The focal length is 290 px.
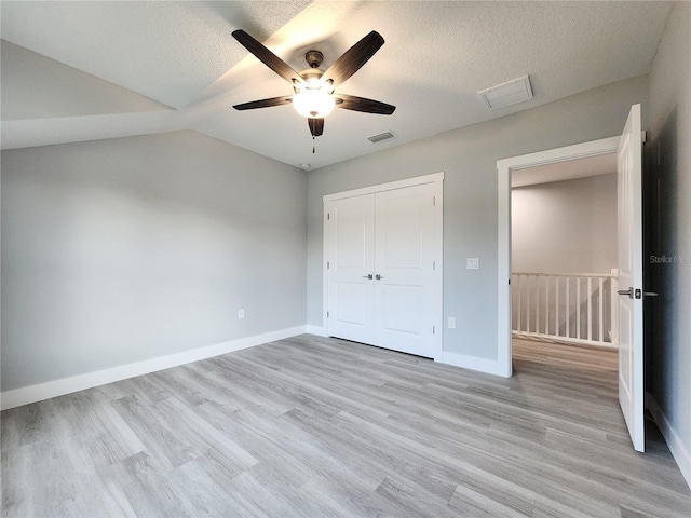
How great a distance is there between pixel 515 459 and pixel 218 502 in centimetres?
156

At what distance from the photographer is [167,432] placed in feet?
6.10

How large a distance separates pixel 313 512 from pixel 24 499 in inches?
53.3

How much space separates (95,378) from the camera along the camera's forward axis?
2.54 metres

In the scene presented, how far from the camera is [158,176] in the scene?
9.66ft

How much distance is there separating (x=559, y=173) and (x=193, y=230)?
5.27 meters

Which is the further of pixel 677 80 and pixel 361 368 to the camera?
pixel 361 368

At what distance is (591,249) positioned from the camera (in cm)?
463

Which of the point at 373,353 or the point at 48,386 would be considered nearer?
the point at 48,386

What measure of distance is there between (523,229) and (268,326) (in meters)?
4.75

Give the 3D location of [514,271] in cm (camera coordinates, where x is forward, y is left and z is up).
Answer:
(510, -302, -22)

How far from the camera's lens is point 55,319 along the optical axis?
2.36 m

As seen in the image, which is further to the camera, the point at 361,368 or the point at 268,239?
the point at 268,239

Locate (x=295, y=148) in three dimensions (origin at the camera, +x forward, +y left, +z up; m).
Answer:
(3.59, 0.63, 1.39)

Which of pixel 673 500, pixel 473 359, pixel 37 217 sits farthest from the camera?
pixel 473 359

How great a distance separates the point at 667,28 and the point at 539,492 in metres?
2.68

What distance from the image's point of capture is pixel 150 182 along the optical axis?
2889 millimetres

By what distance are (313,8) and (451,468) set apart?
2595 millimetres

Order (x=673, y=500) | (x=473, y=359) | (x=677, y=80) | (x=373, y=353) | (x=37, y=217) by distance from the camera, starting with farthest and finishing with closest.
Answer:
(x=373, y=353) → (x=473, y=359) → (x=37, y=217) → (x=677, y=80) → (x=673, y=500)

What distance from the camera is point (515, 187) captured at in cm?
530

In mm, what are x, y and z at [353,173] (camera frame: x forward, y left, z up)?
(3959, -112, 1192)

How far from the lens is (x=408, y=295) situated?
346 centimetres

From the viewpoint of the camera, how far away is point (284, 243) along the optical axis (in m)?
4.18
